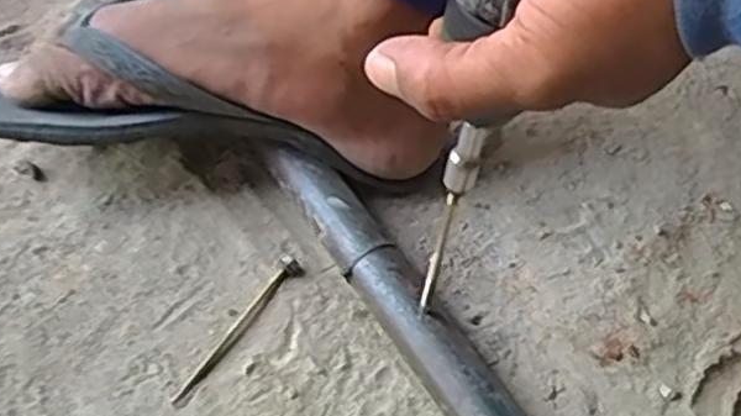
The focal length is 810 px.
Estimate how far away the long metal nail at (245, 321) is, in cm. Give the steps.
Edge pixels: (298, 261), (170, 399)
True span ≈ 9.7 cm
Span in the image = √((298 − 170)² + (399 − 261)²) = 188 px
Distance = focal length × true span / span in the image = 810 × 9.7 / 188 = 41.8 cm
